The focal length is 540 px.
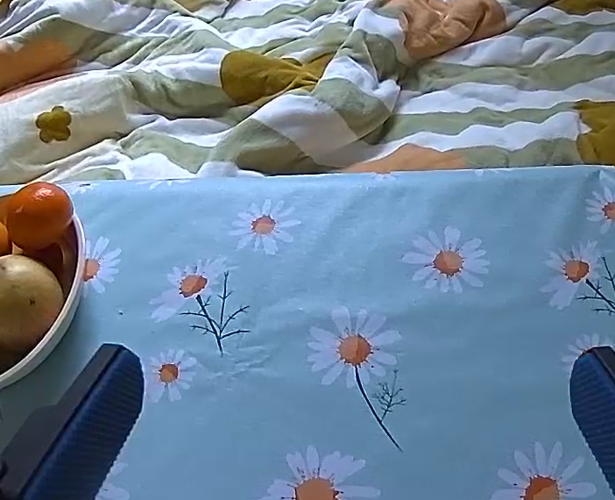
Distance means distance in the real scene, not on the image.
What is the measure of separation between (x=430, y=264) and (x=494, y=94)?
50.6cm

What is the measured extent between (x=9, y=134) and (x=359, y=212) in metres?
0.68

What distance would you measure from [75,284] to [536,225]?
1.172 ft

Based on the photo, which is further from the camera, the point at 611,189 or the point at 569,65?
the point at 569,65

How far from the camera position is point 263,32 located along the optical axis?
0.97 meters

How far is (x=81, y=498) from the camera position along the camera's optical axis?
0.09m

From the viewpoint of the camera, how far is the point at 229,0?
1.07 meters

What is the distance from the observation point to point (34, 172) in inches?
31.52

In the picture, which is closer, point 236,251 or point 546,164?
point 236,251

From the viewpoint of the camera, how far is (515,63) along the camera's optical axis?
832 millimetres

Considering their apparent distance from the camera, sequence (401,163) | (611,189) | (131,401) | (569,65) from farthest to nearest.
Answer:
(569,65)
(401,163)
(611,189)
(131,401)

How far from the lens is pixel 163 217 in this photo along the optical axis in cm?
45.5

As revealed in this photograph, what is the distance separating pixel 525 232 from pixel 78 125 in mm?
719

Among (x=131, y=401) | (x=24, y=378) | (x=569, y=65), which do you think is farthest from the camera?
(x=569, y=65)

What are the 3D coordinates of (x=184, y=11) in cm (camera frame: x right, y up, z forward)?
(-25.1, 46.4, 97.3)

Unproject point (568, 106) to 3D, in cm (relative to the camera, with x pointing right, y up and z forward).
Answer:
(37.4, 20.2, 69.1)

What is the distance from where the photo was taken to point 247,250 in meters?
0.42

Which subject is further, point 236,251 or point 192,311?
point 236,251

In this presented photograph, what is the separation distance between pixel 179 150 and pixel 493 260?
0.52 metres

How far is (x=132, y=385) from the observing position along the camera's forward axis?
0.12 metres

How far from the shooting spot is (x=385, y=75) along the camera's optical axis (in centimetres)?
81.4

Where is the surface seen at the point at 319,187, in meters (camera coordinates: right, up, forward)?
(0.010, 0.053, 0.454)

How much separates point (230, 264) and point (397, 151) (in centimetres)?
36.7
